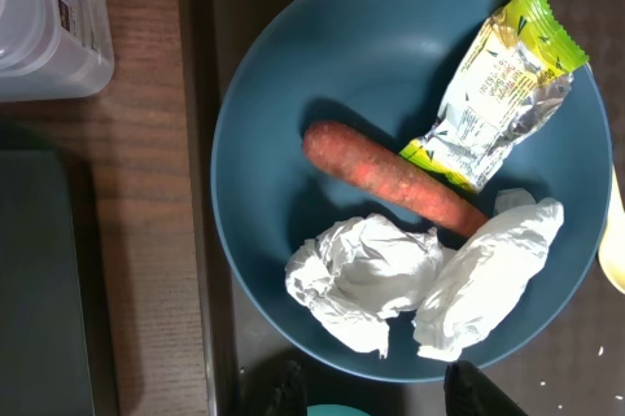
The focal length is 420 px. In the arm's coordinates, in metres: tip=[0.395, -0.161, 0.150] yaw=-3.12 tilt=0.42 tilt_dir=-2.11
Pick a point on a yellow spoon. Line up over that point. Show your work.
Yellow spoon: pixel (620, 248)
Spot straight below the gripper: (317, 283)
Gap right in the image: about 0.203 m
Gap up in the image: about 0.007 m
Image right, in the arm's axes = (cos(yaw), sin(yaw)) = (cos(-3.12), sin(-3.12)) = (-1.000, -0.022)
Image up, in the arm's axes = (-sin(yaw), cos(yaw)) = (0.022, -1.000)
Move = gap right * image right + gap up * image up = 0.203 * (-1.000, -0.022) + 0.007 * (0.022, -1.000) = (-0.203, -0.011) m
Target = tip + move = (0.395, -0.161) + (-0.203, -0.011) = (0.192, -0.172) m
Distance to move = sqrt((-0.203)^2 + (-0.011)^2) = 0.203 m
Lined up before the move (within 0.02 m)? 0.203 >= 0.02, so no
